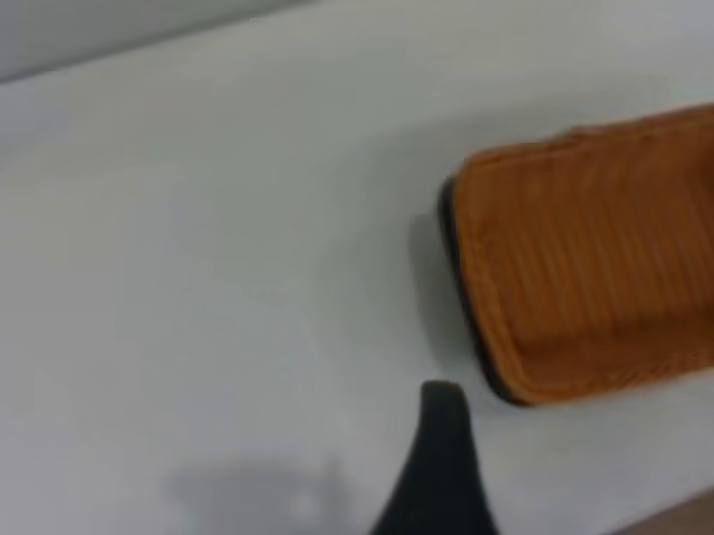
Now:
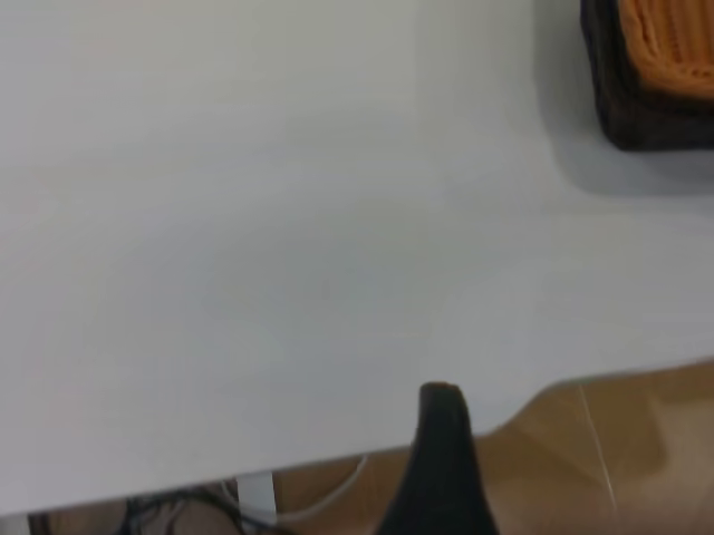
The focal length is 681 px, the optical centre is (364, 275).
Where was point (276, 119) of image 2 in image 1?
[210, 403]
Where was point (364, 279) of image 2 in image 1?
out of view
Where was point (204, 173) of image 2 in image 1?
[155, 470]
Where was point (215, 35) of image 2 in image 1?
[138, 326]
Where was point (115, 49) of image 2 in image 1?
[45, 358]
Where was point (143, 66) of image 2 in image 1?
[76, 371]
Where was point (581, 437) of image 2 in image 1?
hidden
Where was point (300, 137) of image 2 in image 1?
[235, 417]
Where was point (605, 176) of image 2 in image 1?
[491, 408]
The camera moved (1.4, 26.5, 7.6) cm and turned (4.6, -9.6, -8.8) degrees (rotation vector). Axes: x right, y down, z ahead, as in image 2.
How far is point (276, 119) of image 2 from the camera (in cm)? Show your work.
In image 1: (210, 403)
Lens distortion: small
Without the rotation = (210, 403) rotated by (-4.6, 9.6, 8.8) degrees = (303, 440)
Parallax in y = 440 - 119 = 321 px
Pixels from centre = 440 - 275 = 165 px
Depth = (focal length * move down - pixels from centre * move ahead) / parallax = (681 * 26.5 - 165 * 7.6) / 321 = (18046.5 - 1254) / 321 = 16792.5 / 321 = 52.3 cm
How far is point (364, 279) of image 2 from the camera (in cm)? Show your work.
In image 1: out of view, so can't triangulate
Estimated depth ~ 48.1 cm
